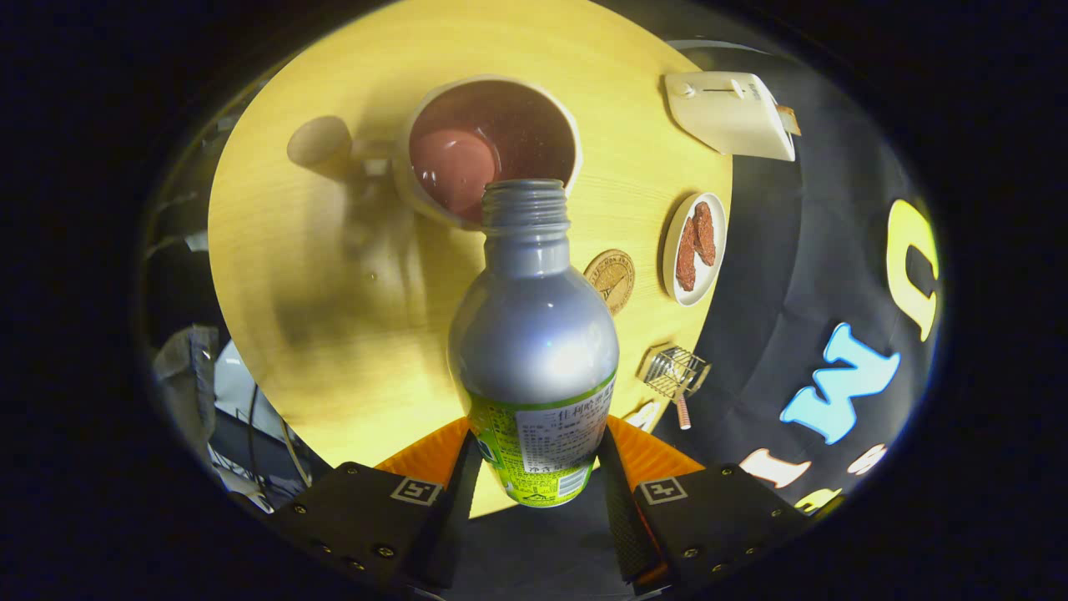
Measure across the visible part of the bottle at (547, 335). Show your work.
Physical size ≈ 5.6 cm
Opposite edges: (450, 371), (610, 313)
Size in pixels = √((610 − 450)² + (371 − 313)²) = 170 px
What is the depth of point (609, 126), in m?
0.23
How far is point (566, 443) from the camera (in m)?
0.09
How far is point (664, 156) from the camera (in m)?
0.28
